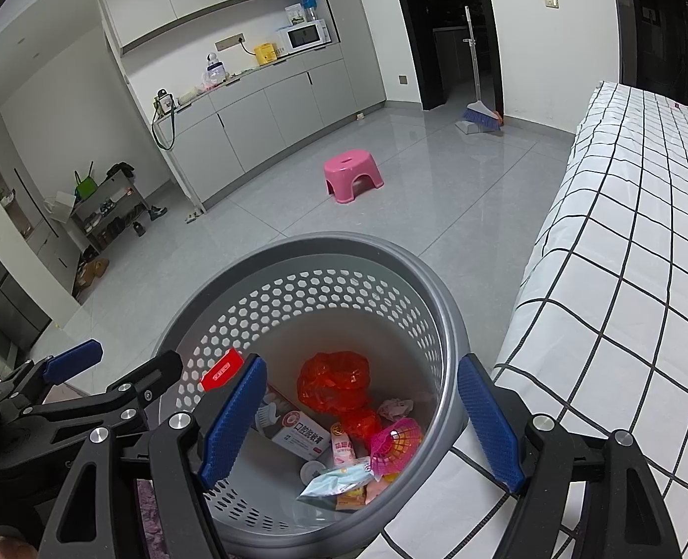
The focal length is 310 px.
the spot at pixel column 512, row 259 camera depth ... 1.08 meters
the spot at pixel column 258, row 269 observed depth ... 0.30 meters
the spot at pixel column 171, row 399 depth from viewpoint ... 0.23 meters
camera proximity the spot at pixel column 201, row 229 vs the spot at pixel column 256, row 170 ... The spot at pixel column 201, row 229
the spot at pixel column 136, row 326 observed depth ... 1.50 meters
the spot at pixel column 201, row 229 ↔ the spot at pixel column 359, row 76 distance ... 1.95 meters
camera-to-spot at pixel column 359, row 76 distance ... 2.41 meters
est. distance the spot at pixel column 136, row 326 to the spot at pixel column 258, row 269 ... 1.68 meters
